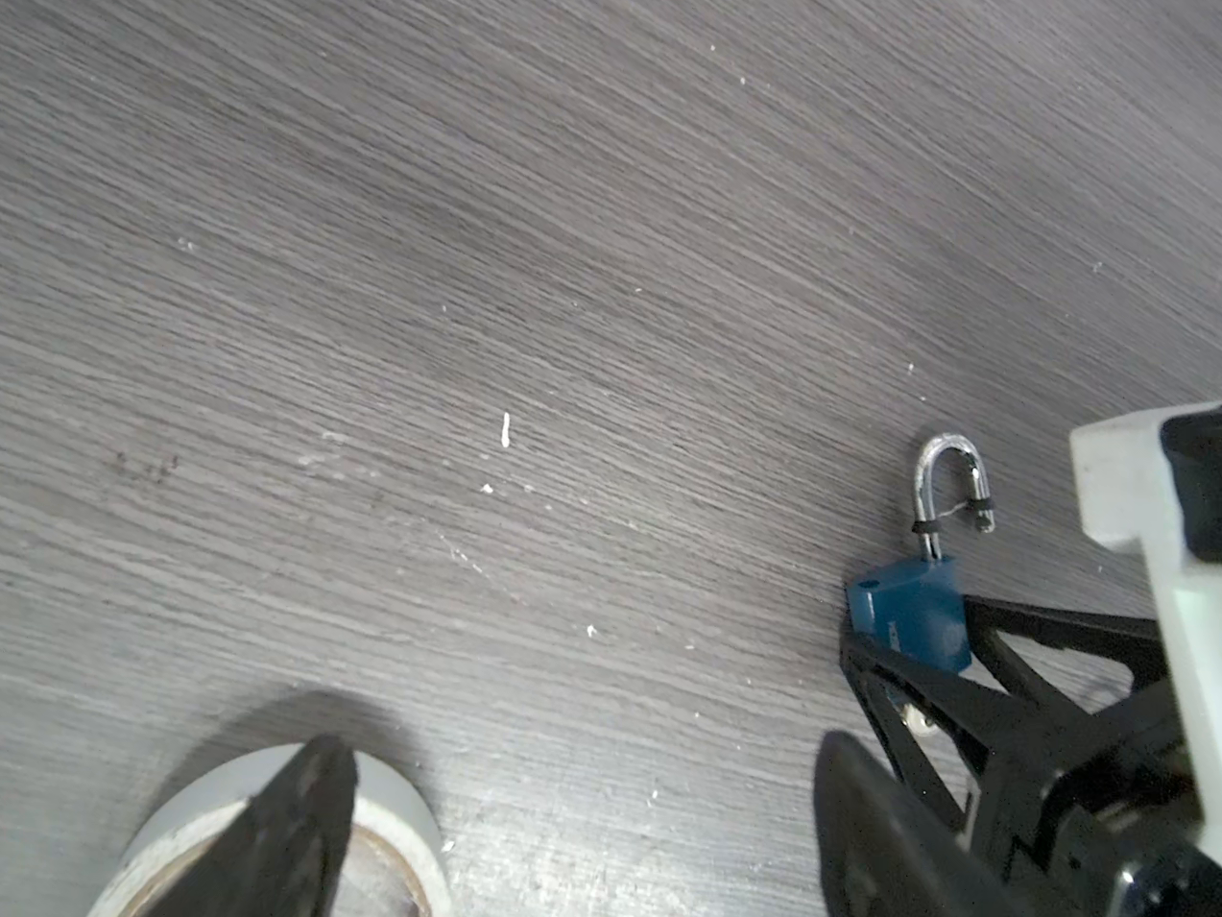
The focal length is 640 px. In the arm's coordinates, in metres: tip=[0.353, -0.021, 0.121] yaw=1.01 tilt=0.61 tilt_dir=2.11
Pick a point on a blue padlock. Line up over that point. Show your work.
Blue padlock: pixel (906, 598)
Spot straight below the gripper: (460, 609)
Offset right in the image: about 0.157 m
Offset up in the image: about -0.004 m
Image right, in the arm's axes = (cos(yaw), sin(yaw)) = (cos(1.01), sin(1.01)) = (0.532, 0.847)
Image up, in the arm's axes = (-sin(yaw), cos(yaw)) = (-0.847, 0.532)
Move = offset right * image right + offset up * image up = 0.157 * (0.532, 0.847) + (-0.004) * (-0.847, 0.532) = (0.087, 0.131) m
New position = tip + move = (0.353, -0.021) + (0.087, 0.131) = (0.440, 0.110) m
Distance to move = sqrt(0.087^2 + 0.131^2) = 0.157 m
Lined up before the move (within 0.02 m)? 0.157 >= 0.02, so no
